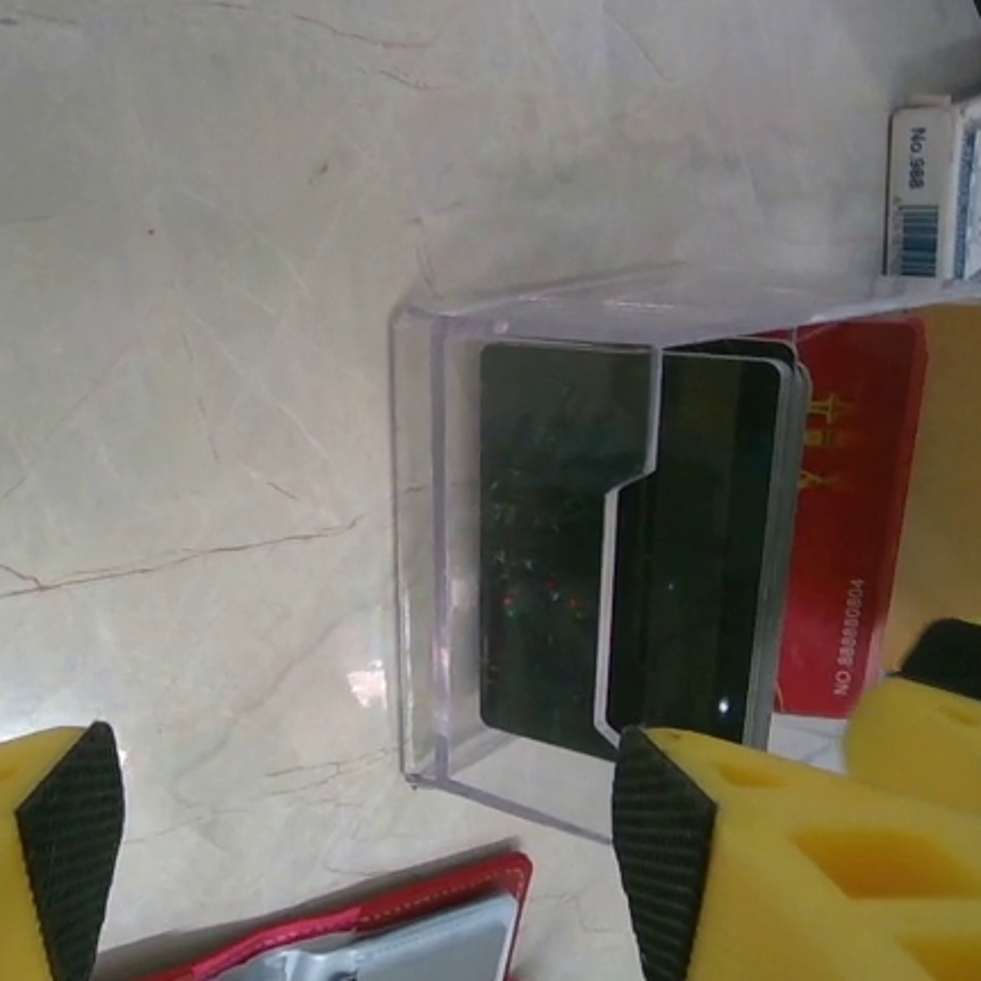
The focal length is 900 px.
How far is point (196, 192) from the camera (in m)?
0.14
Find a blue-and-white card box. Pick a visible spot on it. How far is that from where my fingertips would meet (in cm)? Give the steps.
Where the fingertips would meet: pixel (367, 776), depth: about 9.3 cm
Blue-and-white card box: pixel (970, 171), depth: about 27.7 cm
Ahead = object depth - fingertip depth = 27.7 - 9.3 = 18.4 cm
Right of the fingertips: about 19.0 cm
Down from the fingertips: about -11.8 cm
Straight-line distance = sqrt(ahead^2 + right^2 + down^2) = sqrt(18.4^2 + 19.0^2 + (-11.8)^2) = 29.0 cm
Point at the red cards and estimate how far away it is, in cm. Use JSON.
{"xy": [852, 506], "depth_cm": 17.6}
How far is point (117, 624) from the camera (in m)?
0.14
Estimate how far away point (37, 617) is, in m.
0.14
